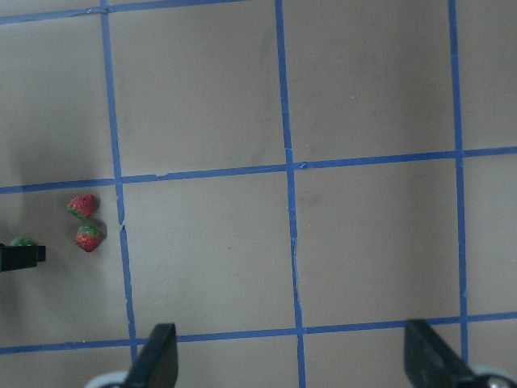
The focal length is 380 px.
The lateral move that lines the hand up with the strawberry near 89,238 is 10 in left.
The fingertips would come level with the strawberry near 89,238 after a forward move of 14 in.
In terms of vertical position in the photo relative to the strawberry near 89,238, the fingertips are further down.
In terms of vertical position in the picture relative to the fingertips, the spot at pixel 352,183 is further up.
